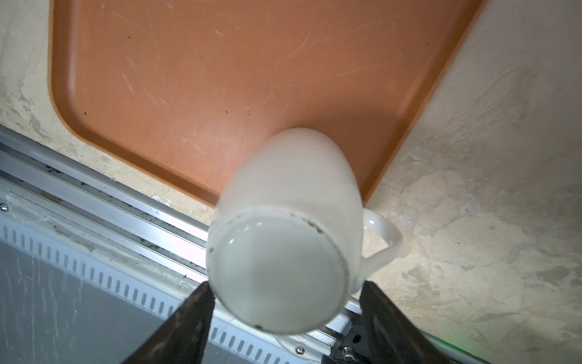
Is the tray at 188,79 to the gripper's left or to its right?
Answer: left
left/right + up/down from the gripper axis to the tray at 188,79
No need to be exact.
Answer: 7 centimeters to the left, 8 centimeters up
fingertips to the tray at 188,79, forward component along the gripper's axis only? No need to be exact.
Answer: 11 centimeters
